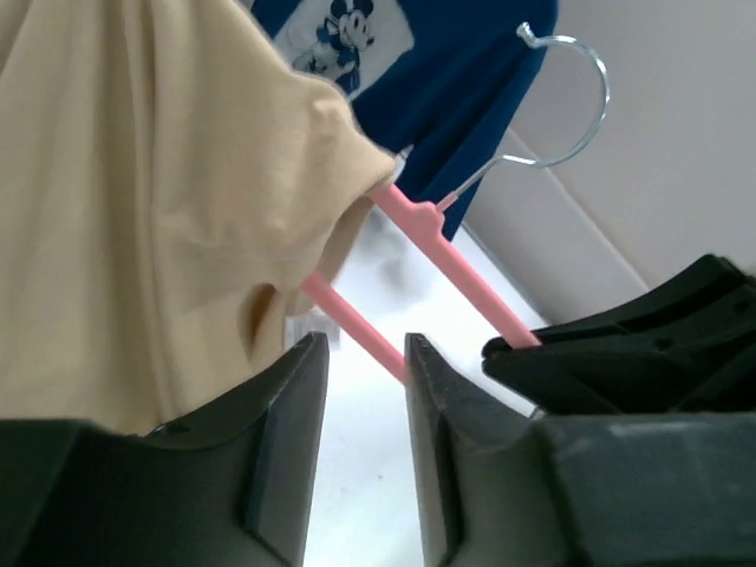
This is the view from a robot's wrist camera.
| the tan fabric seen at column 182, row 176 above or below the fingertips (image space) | Above |
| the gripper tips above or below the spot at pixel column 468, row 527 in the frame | Above |
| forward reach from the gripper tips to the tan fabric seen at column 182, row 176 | 7 cm |
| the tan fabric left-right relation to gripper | Left |
